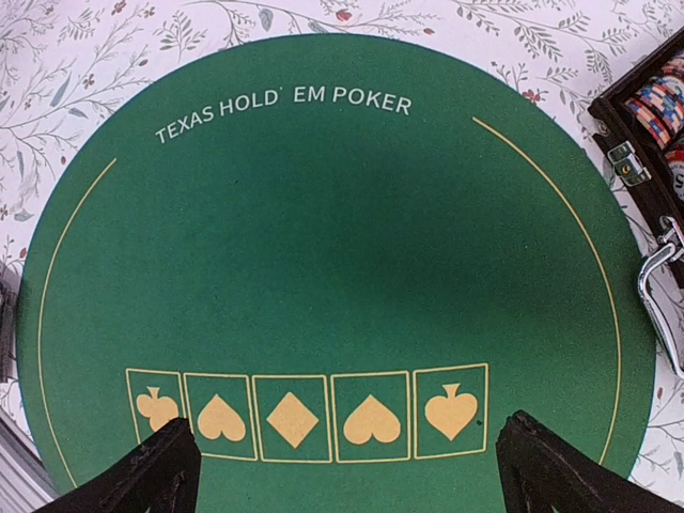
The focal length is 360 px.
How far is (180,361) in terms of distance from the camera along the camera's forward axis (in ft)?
0.653

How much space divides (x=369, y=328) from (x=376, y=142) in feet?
0.340

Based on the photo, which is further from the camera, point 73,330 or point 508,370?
point 73,330

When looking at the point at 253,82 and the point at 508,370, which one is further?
the point at 253,82

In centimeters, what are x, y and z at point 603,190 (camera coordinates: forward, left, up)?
(18.8, -16.4, 4.0)

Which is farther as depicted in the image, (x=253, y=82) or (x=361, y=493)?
(x=253, y=82)

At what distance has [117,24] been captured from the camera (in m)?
0.227

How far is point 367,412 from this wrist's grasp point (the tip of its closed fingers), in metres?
0.103

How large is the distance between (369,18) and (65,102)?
0.828 ft

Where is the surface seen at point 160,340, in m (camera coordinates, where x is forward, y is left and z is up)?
(0.201, 0.113, -0.053)

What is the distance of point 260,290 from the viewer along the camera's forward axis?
199 mm

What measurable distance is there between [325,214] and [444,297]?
0.079 meters

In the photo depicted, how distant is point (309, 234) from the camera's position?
0.653 feet

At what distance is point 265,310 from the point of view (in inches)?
7.78

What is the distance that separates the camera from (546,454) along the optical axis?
2.70 inches

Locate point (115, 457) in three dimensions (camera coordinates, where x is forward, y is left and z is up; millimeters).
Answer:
(198, 164, -146)

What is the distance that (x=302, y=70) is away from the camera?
208 millimetres

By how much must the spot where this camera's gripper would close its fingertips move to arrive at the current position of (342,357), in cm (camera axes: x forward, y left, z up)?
(9.9, 0.2, -0.3)

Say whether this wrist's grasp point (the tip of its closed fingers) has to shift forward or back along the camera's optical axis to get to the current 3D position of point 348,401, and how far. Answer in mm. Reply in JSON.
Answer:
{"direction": "forward", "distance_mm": 97}

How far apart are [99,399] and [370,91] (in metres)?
0.272

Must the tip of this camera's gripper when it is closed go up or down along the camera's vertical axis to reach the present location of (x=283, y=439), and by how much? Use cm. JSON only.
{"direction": "down", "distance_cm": 5.5}

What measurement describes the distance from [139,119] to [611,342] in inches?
13.59

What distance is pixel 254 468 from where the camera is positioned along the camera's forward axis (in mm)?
191

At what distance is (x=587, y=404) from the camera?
17.9 centimetres

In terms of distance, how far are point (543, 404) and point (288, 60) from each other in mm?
264
